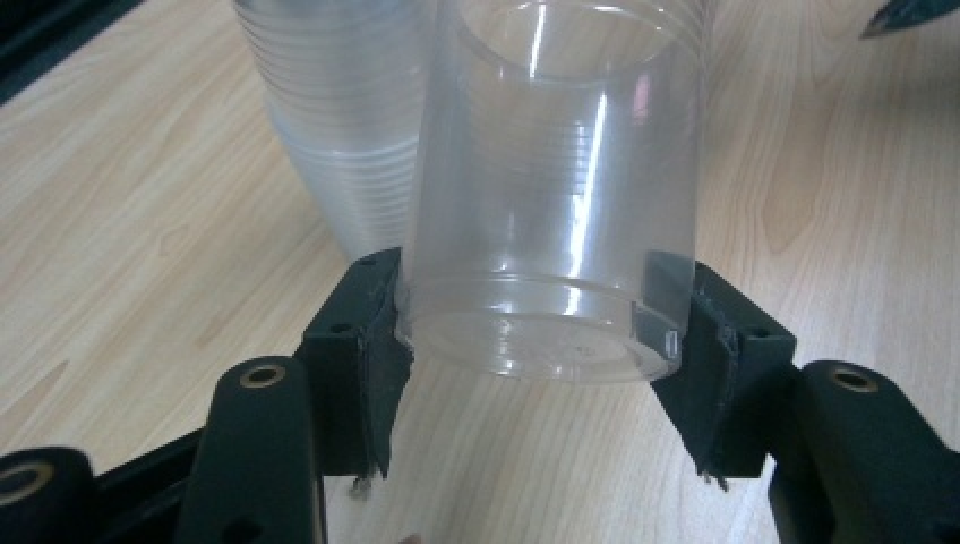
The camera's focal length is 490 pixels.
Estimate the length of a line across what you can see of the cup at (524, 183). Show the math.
Real span ≈ 4.7 cm
Edges: (416, 176), (694, 194)
Span in the image = √((694 - 416)² + (194 - 176)²) = 279 px
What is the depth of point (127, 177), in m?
0.29
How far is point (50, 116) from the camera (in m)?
0.32
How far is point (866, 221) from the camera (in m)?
0.24
